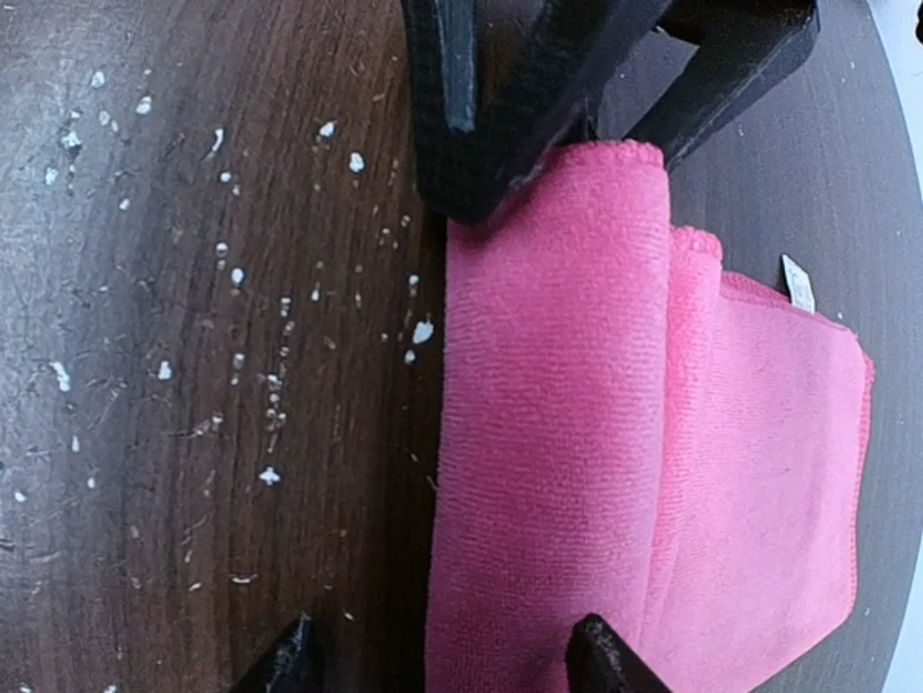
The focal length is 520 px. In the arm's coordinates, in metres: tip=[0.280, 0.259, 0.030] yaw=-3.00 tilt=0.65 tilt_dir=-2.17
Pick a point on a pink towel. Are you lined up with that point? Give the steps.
Pink towel: pixel (655, 426)
Where the gripper would land, going straight down: (436, 635)
Gap right in the image ≈ 0.035 m
Gap up in the image ≈ 0.042 m
Image right, in the arm's axes = (cos(yaw), sin(yaw)) = (cos(-3.00), sin(-3.00)) = (-0.990, -0.141)
Image up, in the arm's axes = (-sin(yaw), cos(yaw)) = (0.141, -0.990)
Move = gap right × image right + gap up × image up = 0.035 × (-0.990, -0.141) + 0.042 × (0.141, -0.990) = (-0.029, -0.047) m
Goal = tip + move = (0.280, 0.259) + (-0.029, -0.047) = (0.251, 0.212) m
Length of the move = √((-0.029)² + (-0.047)²) = 0.055 m
Lined up (within 0.02 m)? 0.055 ≥ 0.02, so no
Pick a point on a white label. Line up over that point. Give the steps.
White label: pixel (797, 280)
Where the gripper would land, going straight down: (436, 635)
Gap right in the image ≈ 0.181 m
Gap up in the image ≈ 0.093 m
Image right, in the arm's axes = (cos(yaw), sin(yaw)) = (cos(-3.00), sin(-3.00)) = (-0.990, -0.141)
Image up, in the arm's axes = (-sin(yaw), cos(yaw)) = (0.141, -0.990)
Move = gap right × image right + gap up × image up = 0.181 × (-0.990, -0.141) + 0.093 × (0.141, -0.990) = (-0.166, -0.118) m
Goal = tip + move = (0.280, 0.259) + (-0.166, -0.118) = (0.114, 0.141) m
Length of the move = √((-0.166)² + (-0.118)²) = 0.204 m
Lined up to begin with (within 0.02 m)? 0.204 ≥ 0.02, so no
